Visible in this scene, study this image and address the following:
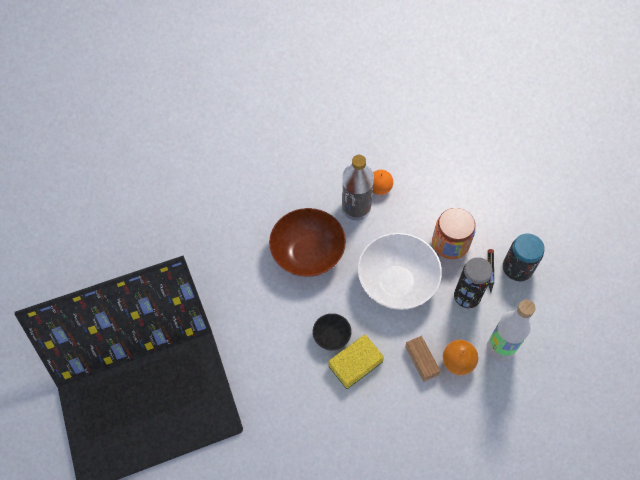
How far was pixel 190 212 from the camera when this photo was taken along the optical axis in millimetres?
1651

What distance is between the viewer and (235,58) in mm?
1870

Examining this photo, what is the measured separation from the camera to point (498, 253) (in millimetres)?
1586

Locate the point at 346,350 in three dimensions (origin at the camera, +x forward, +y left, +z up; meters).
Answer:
(1.451, -0.055, -0.230)

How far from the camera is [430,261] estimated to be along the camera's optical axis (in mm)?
1541

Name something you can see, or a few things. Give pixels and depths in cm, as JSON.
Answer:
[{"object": "bottle", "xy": [511, 332], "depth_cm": 133.8}]

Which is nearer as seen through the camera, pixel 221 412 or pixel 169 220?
pixel 221 412

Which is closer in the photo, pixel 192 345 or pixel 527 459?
pixel 527 459

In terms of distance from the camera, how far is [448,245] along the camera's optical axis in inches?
59.94

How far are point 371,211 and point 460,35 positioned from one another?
1.993 ft

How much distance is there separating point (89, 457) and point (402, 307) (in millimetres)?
699

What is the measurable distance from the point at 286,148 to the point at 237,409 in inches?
25.79

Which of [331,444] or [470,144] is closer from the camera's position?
[331,444]

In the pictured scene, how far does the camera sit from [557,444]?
138.8cm

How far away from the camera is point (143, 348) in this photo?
1464 mm

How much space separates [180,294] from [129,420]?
0.28 m

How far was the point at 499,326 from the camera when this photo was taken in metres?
1.37

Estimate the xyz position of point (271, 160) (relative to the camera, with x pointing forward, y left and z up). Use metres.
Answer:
(1.715, 0.120, 0.196)
